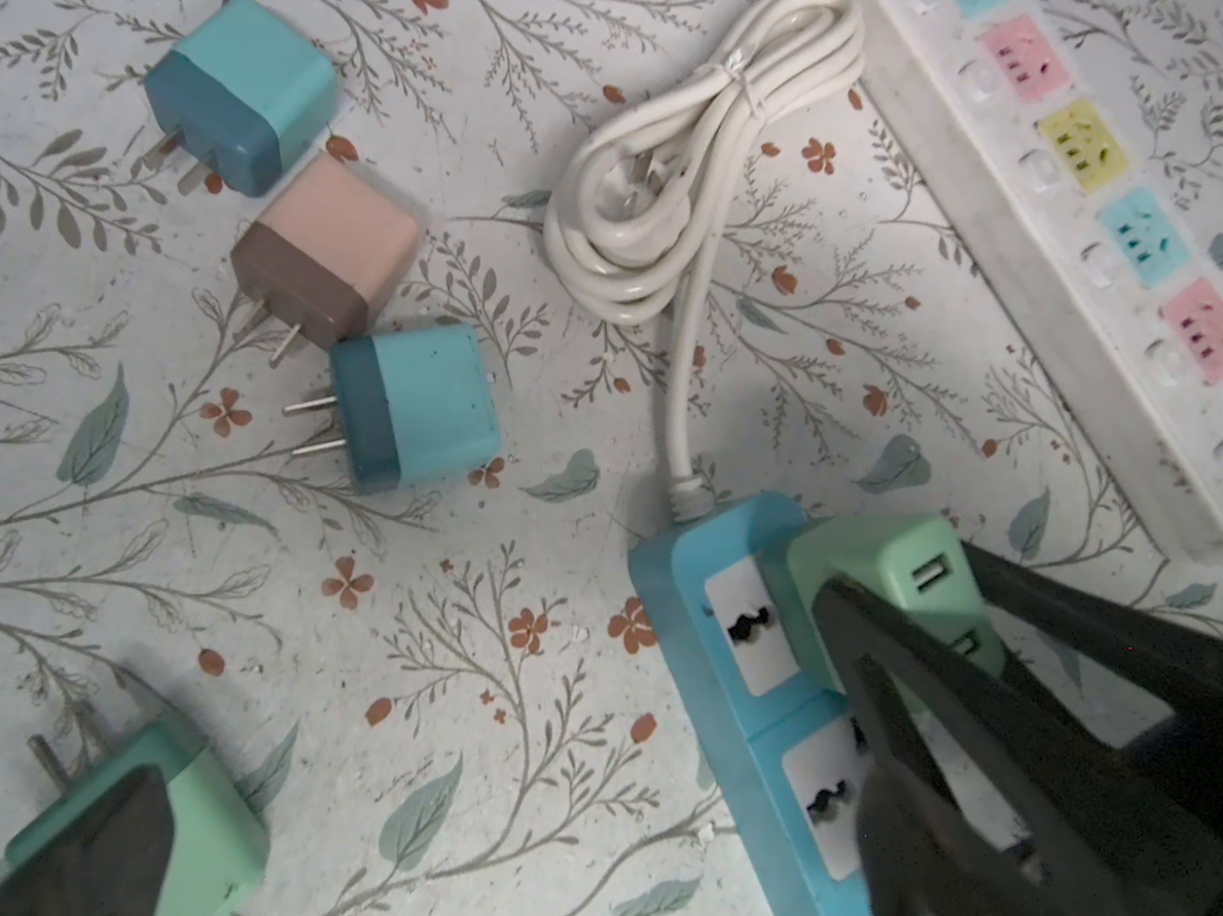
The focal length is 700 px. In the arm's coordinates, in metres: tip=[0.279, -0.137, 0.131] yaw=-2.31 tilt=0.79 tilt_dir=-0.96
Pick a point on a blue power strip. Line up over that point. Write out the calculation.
Blue power strip: at (748, 728)
Spot straight below the gripper: (417, 718)
Error right in the image ~ 0.090 m
Error up in the image ~ -0.003 m
Image right, in the arm's axes = (cos(yaw), sin(yaw)) = (cos(-2.31), sin(-2.31)) = (-0.674, -0.739)
Image up, in the arm's axes = (-sin(yaw), cos(yaw)) = (0.739, -0.674)
Move = error right * image right + error up * image up = 0.090 * (-0.674, -0.739) + (-0.003) * (0.739, -0.674) = (-0.063, -0.064) m
Target = tip + move = (0.279, -0.137) + (-0.063, -0.064) = (0.216, -0.201) m
Distance to move = sqrt((-0.063)**2 + (-0.064)**2) = 0.090 m
Already lined up (within 0.02 m)? 0.090 >= 0.02, so no
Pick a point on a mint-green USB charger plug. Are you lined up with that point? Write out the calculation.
Mint-green USB charger plug: at (898, 556)
Spot straight below the gripper: (417, 718)
Error right in the image ~ 0.103 m
Error up in the image ~ 0.037 m
Image right, in the arm's axes = (cos(yaw), sin(yaw)) = (cos(-2.31), sin(-2.31)) = (-0.674, -0.739)
Image up, in the arm's axes = (-sin(yaw), cos(yaw)) = (0.739, -0.674)
Move = error right * image right + error up * image up = 0.103 * (-0.674, -0.739) + 0.037 * (0.739, -0.674) = (-0.042, -0.101) m
Target = tip + move = (0.279, -0.137) + (-0.042, -0.101) = (0.237, -0.238) m
Distance to move = sqrt((-0.042)**2 + (-0.101)**2) = 0.109 m
Lined up (within 0.02 m)? 0.109 >= 0.02, so no
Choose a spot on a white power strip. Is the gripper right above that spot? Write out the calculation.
White power strip: at (1214, 441)
Spot straight below the gripper: (417, 718)
Error right in the image ~ 0.295 m
Error up in the image ~ 0.086 m
Image right, in the arm's axes = (cos(yaw), sin(yaw)) = (cos(-2.31), sin(-2.31)) = (-0.674, -0.739)
Image up, in the arm's axes = (-sin(yaw), cos(yaw)) = (0.739, -0.674)
Move = error right * image right + error up * image up = 0.295 * (-0.674, -0.739) + 0.086 * (0.739, -0.674) = (-0.135, -0.276) m
Target = tip + move = (0.279, -0.137) + (-0.135, -0.276) = (0.144, -0.413) m
Distance to move = sqrt((-0.135)**2 + (-0.276)**2) = 0.307 m
Lined up (within 0.02 m)? 0.307 >= 0.02, so no
